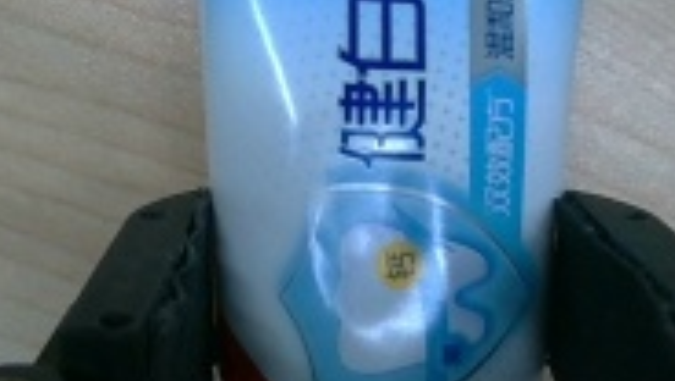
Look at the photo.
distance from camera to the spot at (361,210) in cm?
It's roughly 8.0 centimetres from the lens.

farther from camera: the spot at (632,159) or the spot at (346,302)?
Probably the spot at (632,159).

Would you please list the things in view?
A toothpaste tube, two dark gripper fingers and a light wood-grain surface are in view.

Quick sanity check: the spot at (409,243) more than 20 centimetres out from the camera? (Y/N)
N.

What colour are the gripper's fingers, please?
Black or very dark grey

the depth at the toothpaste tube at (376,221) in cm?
About 8.0 centimetres from the camera.

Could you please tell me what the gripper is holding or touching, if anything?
A toothpaste tube

